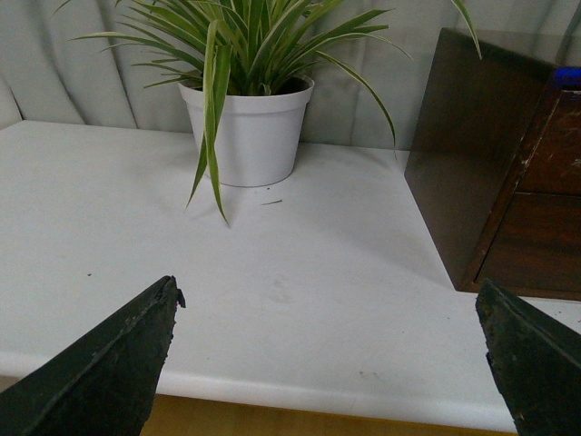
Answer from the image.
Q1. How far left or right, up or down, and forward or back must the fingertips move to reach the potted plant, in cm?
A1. left by 7.8 / up by 2.8 / forward by 39.7

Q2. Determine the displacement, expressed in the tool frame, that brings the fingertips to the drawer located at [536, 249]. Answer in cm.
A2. right by 20.7 / down by 11.1 / forward by 18.3

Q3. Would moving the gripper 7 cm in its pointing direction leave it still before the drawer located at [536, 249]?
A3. Yes

